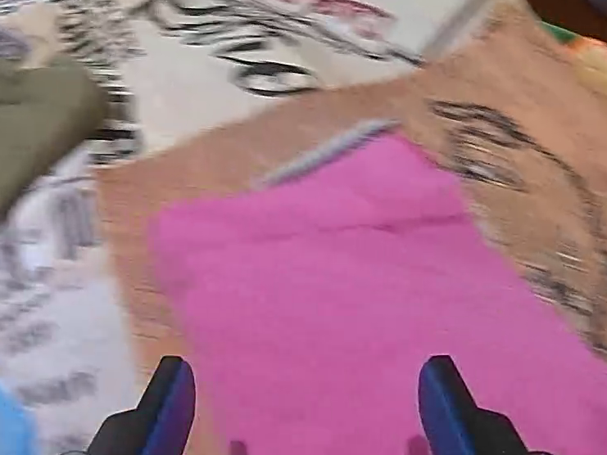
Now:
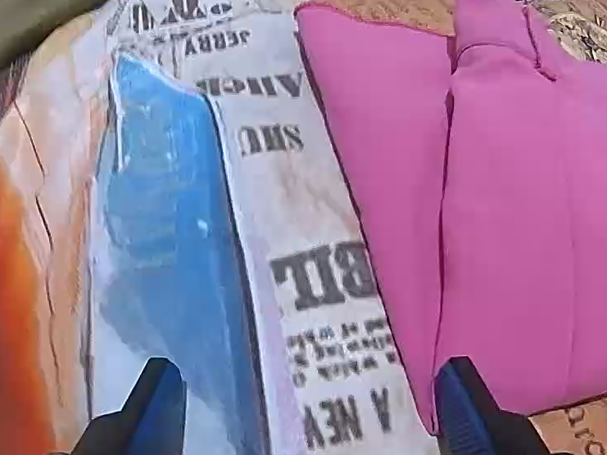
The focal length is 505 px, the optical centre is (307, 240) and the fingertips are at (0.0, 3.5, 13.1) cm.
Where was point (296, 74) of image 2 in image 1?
[87, 367]
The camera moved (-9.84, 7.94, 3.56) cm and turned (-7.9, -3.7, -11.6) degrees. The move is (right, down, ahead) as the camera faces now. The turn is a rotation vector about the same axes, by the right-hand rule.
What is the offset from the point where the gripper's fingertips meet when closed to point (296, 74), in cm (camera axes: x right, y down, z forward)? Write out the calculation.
In image 1: (87, 367)
Lens distortion: too large to triangulate
Depth ≈ 20.8 cm
Right of the camera ≈ -0.4 cm
Down from the camera ≈ -7.1 cm
From the fingertips = (right, down, depth) - fingertips = (-0.4, -7.1, 20.8) - (0.0, 3.5, 13.1) = (-0.4, -10.6, 7.7) cm
Would closing now pinch that exact spot? no
